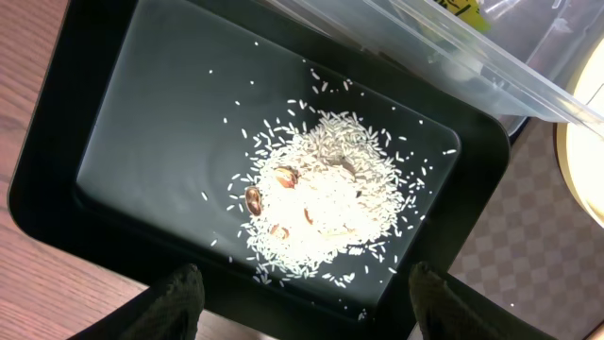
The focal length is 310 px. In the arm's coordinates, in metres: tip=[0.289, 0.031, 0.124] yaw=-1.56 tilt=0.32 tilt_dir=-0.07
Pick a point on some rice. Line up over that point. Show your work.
Rice: pixel (321, 189)
Where the gripper would land: (298, 193)
Gap right in the picture ≈ 0.016 m
Gap up in the picture ≈ 0.004 m
Picture right, in the arm's axes = (cos(yaw), sin(yaw)) = (cos(-1.56), sin(-1.56)) = (0.011, -1.000)
Picture up, in the arm's axes = (-sin(yaw), cos(yaw)) = (1.000, 0.011)
Move = gap right × picture right + gap up × picture up = 0.016 × (0.011, -1.000) + 0.004 × (1.000, 0.011) = (0.004, -0.016) m
Goal = tip + move = (0.289, 0.031) + (0.004, -0.016) = (0.293, 0.015) m
Distance to move = √(0.004² + (-0.016)²) = 0.016 m
Lined up before moving (within 0.02 m)? 0.016 < 0.02, so yes
